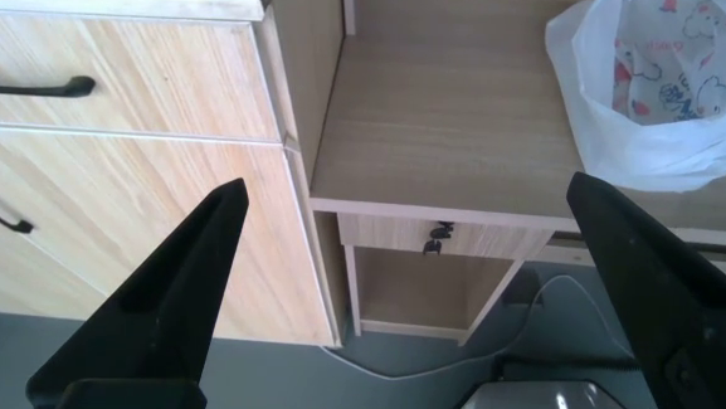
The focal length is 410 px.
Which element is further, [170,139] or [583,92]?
[583,92]

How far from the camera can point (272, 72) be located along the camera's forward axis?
0.35 metres

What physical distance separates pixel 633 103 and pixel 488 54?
0.22 meters

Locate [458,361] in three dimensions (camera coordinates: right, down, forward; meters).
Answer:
(0.244, 0.404, 1.069)

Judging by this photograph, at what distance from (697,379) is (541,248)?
53.9 cm

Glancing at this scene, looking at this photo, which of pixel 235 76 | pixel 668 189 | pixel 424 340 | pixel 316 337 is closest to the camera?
pixel 235 76

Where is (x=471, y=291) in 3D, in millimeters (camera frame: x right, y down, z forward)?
(252, 204, 976)

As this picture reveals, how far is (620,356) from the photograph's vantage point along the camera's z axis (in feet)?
3.50

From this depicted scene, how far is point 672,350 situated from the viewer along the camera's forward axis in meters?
0.09

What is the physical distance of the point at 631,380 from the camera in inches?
40.74

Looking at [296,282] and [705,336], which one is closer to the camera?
[705,336]

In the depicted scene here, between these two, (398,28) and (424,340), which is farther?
(424,340)

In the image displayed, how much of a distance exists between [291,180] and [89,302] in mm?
733

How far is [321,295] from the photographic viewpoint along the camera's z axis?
29.11 inches

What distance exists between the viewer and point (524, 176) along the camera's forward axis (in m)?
0.52

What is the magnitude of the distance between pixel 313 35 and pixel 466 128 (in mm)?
236

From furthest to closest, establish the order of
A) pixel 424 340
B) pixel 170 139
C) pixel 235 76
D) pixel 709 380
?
1. pixel 424 340
2. pixel 170 139
3. pixel 235 76
4. pixel 709 380

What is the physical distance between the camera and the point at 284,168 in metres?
0.44

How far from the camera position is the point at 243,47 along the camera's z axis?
1.046 ft

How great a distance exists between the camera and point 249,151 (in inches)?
16.65

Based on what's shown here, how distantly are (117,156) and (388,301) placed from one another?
731 mm

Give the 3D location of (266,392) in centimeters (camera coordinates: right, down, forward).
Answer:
(-24.2, 46.7, 103.9)

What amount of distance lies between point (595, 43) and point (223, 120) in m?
0.48
